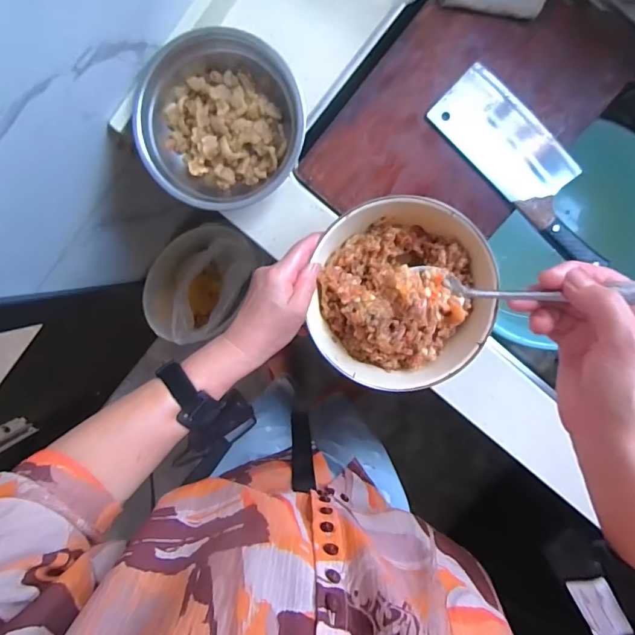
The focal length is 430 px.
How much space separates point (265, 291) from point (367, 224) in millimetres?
151

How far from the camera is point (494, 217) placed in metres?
0.54

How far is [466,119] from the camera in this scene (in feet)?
1.71

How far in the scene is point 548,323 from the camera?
0.965ft

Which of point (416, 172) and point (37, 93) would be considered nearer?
point (37, 93)

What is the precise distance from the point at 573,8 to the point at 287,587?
646mm

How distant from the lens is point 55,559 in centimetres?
29.5

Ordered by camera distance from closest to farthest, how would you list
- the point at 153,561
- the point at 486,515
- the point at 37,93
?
the point at 153,561 < the point at 37,93 < the point at 486,515

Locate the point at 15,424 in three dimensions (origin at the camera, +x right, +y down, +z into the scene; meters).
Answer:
(-0.990, 0.351, 1.418)

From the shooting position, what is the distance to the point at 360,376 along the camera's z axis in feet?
1.54

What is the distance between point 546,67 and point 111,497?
64.3 centimetres

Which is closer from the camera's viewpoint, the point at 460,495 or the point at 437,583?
the point at 437,583

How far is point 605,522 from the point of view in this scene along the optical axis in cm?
29.2

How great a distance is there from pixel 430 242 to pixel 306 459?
28.2cm

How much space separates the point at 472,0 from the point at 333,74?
17.4cm

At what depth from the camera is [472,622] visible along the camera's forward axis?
0.872ft

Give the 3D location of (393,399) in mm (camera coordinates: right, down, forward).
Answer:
(250, 270, 1431)

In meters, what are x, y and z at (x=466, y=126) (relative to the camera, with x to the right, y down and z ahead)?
(0.179, -0.230, 0.522)

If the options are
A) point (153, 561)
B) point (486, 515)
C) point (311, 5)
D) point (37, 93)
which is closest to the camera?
point (153, 561)

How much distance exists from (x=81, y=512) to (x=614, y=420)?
0.39m

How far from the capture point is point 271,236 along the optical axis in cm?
52.7

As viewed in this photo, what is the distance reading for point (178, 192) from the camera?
1.558ft

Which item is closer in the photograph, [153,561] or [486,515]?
[153,561]
